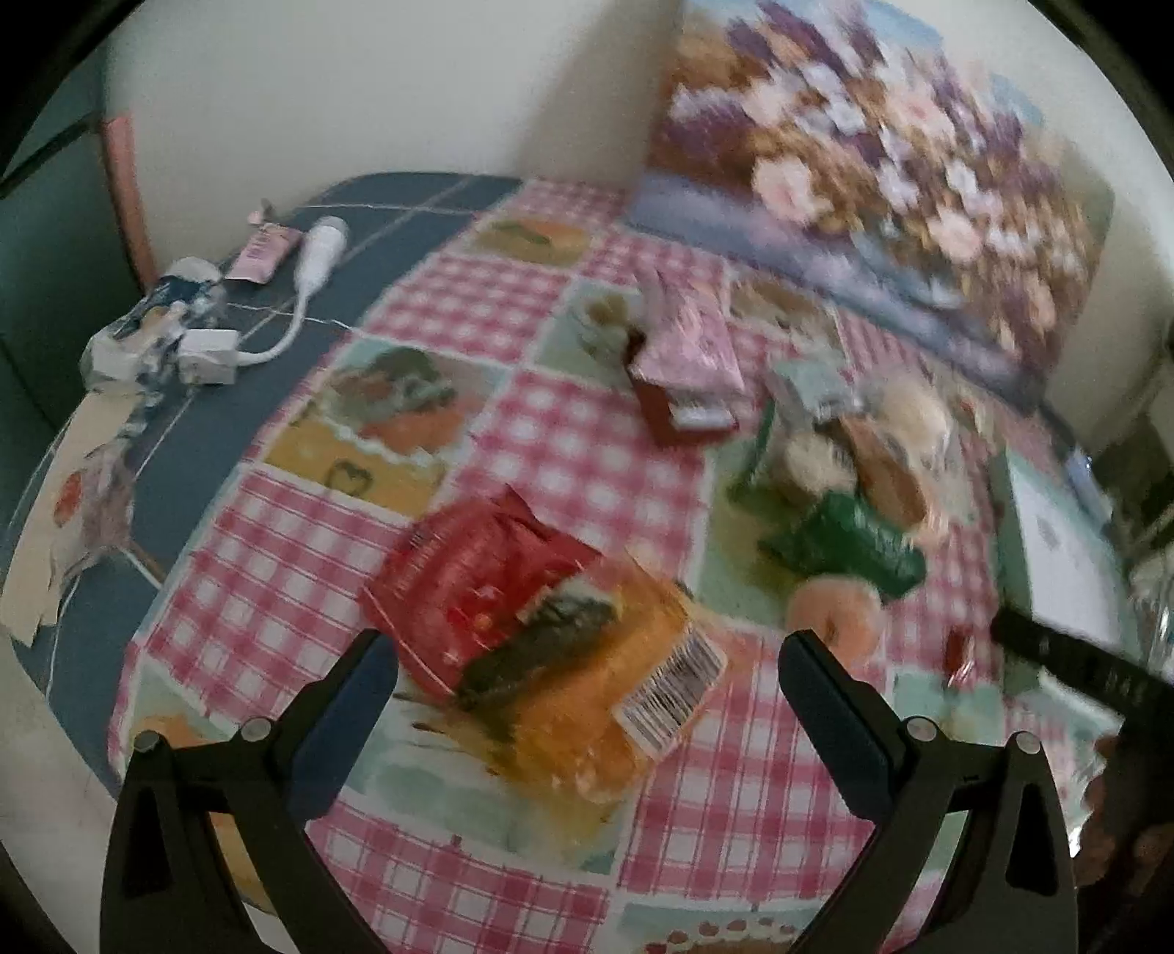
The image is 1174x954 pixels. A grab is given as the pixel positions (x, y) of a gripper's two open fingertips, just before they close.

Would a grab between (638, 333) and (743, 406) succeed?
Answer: No

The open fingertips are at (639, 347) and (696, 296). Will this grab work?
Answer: No

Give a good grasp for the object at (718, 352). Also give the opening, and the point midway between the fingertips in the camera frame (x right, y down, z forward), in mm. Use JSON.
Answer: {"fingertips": [[611, 327], [742, 364]], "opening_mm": 81, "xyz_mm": [54, -93, 248]}

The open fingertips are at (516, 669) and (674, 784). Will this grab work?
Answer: Yes

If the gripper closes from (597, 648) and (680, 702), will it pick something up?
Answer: No

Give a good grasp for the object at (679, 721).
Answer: [[548, 638], [708, 740]]

